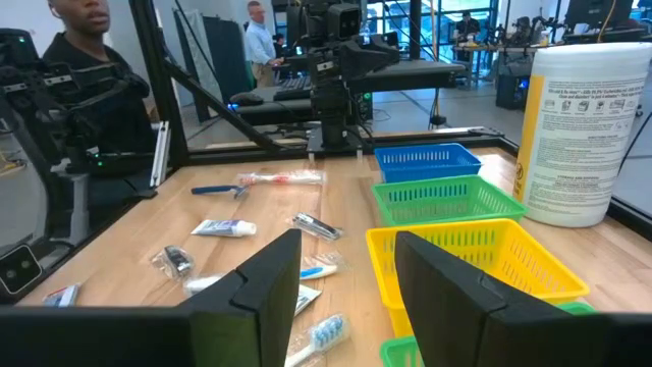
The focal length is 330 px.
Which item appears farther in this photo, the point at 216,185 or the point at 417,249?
the point at 216,185

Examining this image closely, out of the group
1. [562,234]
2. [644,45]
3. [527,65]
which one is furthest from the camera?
[527,65]

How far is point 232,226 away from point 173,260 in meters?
0.087

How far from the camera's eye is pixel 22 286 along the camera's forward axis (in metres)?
0.378

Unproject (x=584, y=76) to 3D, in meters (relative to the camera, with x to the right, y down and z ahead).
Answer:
(0.280, -0.116, 0.349)

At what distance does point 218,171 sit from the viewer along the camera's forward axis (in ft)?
2.337

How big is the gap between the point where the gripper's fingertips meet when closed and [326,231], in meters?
0.333

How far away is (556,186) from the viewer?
1.314 feet

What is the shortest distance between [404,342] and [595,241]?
320 mm

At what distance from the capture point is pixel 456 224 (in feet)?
1.089

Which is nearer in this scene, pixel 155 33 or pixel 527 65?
pixel 155 33

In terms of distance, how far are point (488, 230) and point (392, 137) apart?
18.90 inches

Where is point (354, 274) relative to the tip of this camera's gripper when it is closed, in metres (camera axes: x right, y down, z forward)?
(0.023, 0.080, 0.253)

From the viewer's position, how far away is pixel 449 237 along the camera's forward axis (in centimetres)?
33.4

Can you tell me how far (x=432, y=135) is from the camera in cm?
78.5

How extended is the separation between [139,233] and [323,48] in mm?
409

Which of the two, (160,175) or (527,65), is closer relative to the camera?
(160,175)

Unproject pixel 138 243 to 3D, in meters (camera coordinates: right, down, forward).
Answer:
(-0.260, 0.081, 0.460)

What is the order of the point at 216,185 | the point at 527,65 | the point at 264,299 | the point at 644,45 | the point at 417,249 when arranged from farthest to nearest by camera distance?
the point at 527,65 → the point at 216,185 → the point at 644,45 → the point at 417,249 → the point at 264,299

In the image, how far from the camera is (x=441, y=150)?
589 millimetres

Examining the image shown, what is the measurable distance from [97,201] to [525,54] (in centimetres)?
522.8

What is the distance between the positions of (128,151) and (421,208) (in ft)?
2.458

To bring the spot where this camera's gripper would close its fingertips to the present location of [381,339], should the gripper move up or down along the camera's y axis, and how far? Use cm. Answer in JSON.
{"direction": "down", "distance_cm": 11.4}

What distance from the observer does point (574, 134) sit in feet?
1.222

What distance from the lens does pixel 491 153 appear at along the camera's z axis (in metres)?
0.696

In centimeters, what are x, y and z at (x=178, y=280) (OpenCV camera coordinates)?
(-16.4, 10.9, 37.4)

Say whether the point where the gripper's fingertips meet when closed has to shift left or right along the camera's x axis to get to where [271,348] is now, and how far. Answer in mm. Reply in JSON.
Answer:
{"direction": "left", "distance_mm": 21}
